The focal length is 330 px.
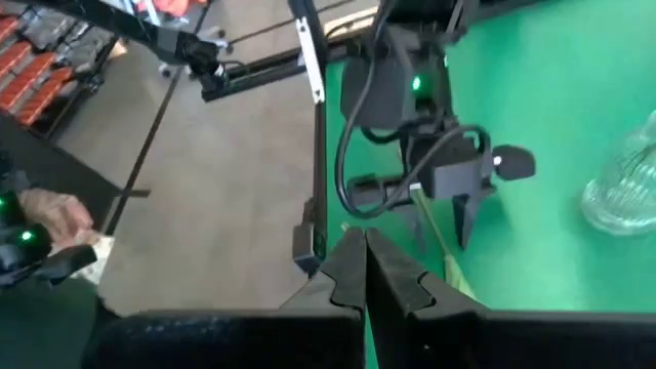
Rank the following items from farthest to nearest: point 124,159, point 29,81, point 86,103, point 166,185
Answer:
point 86,103
point 29,81
point 124,159
point 166,185

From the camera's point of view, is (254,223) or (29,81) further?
(29,81)

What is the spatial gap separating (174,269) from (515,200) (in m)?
1.66

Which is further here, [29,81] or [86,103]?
[86,103]

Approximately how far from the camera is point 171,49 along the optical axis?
647 mm

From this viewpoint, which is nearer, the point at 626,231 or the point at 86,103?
the point at 626,231

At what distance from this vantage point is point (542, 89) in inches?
18.63

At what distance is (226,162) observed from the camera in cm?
203.2

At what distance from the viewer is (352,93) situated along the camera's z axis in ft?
0.87

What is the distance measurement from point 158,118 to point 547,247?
288.2cm

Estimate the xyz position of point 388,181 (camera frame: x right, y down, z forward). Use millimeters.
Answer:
(58, -6, 341)

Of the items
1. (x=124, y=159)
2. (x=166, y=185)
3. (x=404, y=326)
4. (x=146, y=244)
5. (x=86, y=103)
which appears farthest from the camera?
(x=86, y=103)

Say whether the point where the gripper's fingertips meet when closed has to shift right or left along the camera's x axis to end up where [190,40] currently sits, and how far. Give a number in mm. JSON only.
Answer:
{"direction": "left", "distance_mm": 296}

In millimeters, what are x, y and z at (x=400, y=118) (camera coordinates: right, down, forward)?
(50, -52, 247)

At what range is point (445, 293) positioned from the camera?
0.06 metres

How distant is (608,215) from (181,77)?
10.711ft

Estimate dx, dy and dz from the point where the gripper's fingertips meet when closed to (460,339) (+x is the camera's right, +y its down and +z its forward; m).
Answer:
(0.005, 0.000, -0.069)

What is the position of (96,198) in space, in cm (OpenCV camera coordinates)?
(-142.3, 6.4, 198.4)

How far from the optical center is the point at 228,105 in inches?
95.82

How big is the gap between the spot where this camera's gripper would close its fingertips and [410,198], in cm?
23.2

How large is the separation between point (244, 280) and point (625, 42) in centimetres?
144.2

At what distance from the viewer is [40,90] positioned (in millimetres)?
3029

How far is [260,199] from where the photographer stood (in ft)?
5.74

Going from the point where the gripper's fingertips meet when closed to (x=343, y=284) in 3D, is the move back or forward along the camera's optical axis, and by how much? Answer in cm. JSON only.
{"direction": "back", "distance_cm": 4.1}

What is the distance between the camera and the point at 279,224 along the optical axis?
1.61 m

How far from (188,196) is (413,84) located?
194.0cm

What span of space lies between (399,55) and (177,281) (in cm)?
167.3
